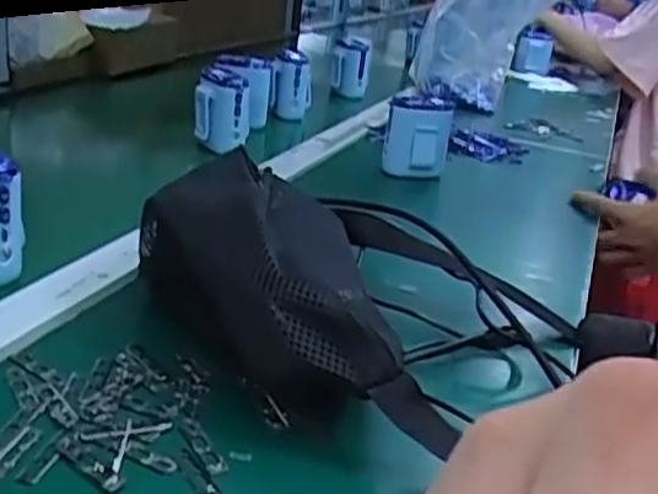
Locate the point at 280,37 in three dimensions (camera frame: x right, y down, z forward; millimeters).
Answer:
(-119, -512, 1946)

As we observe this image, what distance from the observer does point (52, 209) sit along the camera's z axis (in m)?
1.215

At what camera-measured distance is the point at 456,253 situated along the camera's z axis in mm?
538

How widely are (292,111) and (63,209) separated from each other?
404mm

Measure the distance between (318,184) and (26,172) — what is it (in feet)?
1.726

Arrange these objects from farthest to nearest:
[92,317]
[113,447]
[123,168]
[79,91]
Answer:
[123,168], [79,91], [92,317], [113,447]

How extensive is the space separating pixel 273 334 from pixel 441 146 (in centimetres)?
52.5

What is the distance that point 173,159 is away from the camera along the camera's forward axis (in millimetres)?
1316

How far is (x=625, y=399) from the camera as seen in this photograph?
10.5 cm

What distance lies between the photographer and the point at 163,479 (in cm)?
36.2

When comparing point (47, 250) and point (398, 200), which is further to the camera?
point (47, 250)

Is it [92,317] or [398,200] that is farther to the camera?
[398,200]

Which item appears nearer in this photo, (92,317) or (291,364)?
(291,364)

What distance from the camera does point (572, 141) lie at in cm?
113.9

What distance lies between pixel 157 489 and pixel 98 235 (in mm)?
967

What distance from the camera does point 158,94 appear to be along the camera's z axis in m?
1.292

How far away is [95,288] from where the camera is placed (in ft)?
1.718

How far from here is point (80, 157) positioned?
1203 millimetres

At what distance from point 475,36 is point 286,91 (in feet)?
1.168

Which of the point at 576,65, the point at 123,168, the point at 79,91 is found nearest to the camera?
the point at 79,91

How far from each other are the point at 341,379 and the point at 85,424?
0.128 metres

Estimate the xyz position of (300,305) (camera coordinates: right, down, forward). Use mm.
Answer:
(-15, 29, 403)

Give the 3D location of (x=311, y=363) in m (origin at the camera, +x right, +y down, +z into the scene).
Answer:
(-0.009, 0.057, 0.392)
